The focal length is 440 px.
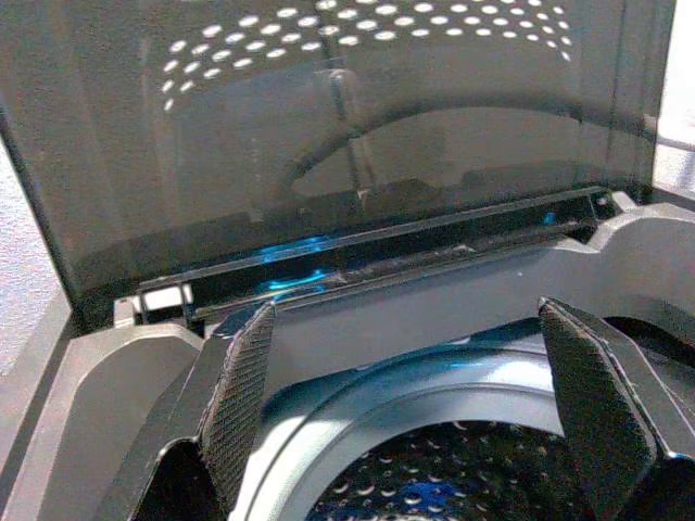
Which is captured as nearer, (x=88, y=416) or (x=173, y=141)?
(x=88, y=416)

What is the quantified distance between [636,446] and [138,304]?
0.249m

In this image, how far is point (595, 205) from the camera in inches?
12.91

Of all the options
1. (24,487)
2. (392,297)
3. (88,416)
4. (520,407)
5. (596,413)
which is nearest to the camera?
(596,413)

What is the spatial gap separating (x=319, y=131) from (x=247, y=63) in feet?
0.184

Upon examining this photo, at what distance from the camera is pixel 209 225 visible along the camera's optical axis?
0.268 meters

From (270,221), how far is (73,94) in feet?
0.407

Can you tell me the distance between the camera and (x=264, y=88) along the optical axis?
0.817ft

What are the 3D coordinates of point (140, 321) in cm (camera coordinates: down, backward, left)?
(3.6, -24.9, 12.1)

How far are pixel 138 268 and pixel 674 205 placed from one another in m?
0.377

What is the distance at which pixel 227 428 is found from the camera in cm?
7.6

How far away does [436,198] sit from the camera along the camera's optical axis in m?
0.309

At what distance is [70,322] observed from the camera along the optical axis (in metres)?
0.240

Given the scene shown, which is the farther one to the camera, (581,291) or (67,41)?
(581,291)

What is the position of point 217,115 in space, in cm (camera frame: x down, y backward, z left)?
(-8.1, -24.7, 7.6)

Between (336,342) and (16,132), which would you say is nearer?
(16,132)

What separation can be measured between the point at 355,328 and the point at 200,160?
14.5 cm

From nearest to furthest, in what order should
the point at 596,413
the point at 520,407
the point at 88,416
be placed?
the point at 596,413, the point at 88,416, the point at 520,407

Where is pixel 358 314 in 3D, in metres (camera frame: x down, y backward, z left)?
(0.037, -0.291, -0.005)

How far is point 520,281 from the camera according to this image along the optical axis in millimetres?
319

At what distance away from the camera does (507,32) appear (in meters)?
0.278

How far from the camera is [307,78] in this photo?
0.254 meters

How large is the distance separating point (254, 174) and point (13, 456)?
177 millimetres
